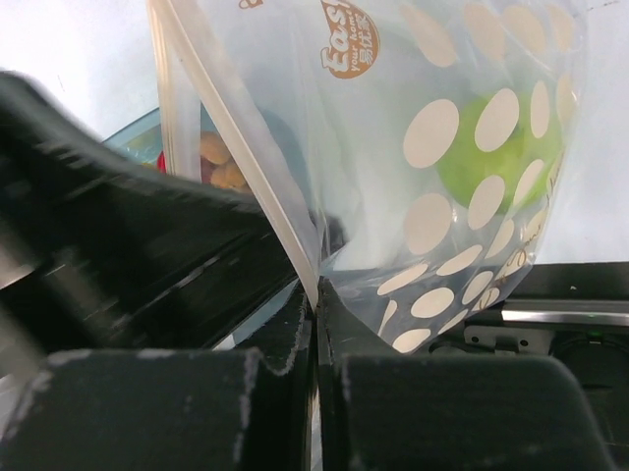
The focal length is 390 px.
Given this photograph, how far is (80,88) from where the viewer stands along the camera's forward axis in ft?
1.806

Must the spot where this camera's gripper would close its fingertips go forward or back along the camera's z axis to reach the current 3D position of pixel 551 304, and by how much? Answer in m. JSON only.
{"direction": "forward", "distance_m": 0.170}

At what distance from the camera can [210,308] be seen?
0.136 m

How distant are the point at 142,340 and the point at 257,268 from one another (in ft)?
0.149

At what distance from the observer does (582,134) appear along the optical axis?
266mm

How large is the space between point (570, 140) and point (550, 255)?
0.296 ft

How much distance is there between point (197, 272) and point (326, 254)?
0.049 metres

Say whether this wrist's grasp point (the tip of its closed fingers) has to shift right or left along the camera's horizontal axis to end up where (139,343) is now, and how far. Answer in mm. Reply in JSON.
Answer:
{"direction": "left", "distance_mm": 55}

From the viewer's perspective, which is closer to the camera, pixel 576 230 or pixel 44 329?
pixel 44 329

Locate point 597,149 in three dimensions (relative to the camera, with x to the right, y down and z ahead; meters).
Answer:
(0.194, -0.062, 0.264)

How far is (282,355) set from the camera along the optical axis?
0.074 meters

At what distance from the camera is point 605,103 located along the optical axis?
25.4cm

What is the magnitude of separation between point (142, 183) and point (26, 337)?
0.052 meters

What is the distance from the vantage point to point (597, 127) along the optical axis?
0.854 feet

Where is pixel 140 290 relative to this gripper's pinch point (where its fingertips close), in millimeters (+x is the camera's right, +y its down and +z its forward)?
(-56, 0, -28)

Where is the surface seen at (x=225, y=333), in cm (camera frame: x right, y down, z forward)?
(-3.3, 3.4, 13.7)

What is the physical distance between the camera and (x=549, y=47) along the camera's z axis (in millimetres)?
231

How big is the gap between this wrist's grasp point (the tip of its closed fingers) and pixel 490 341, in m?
0.266

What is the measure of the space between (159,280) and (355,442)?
0.111m

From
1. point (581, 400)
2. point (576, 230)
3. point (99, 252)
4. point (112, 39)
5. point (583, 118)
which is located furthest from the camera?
point (112, 39)

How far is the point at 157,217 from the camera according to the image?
124 millimetres

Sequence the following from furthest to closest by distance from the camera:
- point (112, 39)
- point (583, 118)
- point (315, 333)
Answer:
point (112, 39) → point (583, 118) → point (315, 333)

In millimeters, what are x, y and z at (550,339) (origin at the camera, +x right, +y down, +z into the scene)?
(194, 85, 319)

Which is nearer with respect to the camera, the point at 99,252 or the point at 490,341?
the point at 99,252

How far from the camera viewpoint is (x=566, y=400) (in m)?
0.032

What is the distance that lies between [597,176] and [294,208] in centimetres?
24.7

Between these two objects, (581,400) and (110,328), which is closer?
(581,400)
